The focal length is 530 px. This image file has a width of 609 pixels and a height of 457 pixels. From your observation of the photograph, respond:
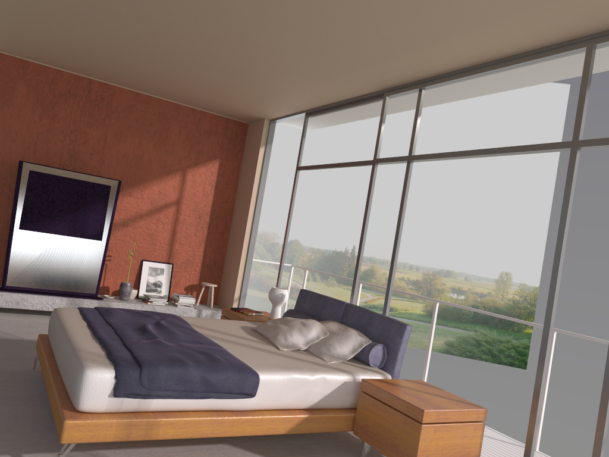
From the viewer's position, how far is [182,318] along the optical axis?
4.75 metres

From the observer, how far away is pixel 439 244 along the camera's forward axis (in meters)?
23.8

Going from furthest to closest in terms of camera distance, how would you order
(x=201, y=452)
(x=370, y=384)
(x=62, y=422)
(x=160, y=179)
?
(x=160, y=179) → (x=370, y=384) → (x=201, y=452) → (x=62, y=422)

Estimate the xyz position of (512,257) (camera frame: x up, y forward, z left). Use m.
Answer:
(-1.27, 23.27, -9.17)

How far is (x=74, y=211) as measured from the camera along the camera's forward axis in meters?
6.69

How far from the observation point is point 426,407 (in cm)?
322

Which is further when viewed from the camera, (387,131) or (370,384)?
(387,131)

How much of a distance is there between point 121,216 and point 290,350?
4192mm

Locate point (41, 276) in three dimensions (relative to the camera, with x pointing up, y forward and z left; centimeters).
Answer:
(-60, 650, 324)

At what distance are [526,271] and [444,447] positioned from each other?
21805 mm

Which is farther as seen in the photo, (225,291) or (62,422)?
(225,291)

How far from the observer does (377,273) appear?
24.1m

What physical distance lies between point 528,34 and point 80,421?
12.5ft

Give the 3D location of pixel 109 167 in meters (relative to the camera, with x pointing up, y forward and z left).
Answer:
(0.84, 7.28, 2.70)

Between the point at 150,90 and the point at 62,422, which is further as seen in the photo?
the point at 150,90

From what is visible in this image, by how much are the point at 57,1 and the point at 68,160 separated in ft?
9.20

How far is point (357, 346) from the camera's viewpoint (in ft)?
13.7

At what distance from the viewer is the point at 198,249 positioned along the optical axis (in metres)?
7.99

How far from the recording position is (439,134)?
24.1m

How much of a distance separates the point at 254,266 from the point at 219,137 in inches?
681

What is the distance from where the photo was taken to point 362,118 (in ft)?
22.4

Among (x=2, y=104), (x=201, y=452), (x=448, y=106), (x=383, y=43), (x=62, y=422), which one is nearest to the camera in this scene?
(x=62, y=422)

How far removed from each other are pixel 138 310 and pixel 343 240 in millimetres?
20049
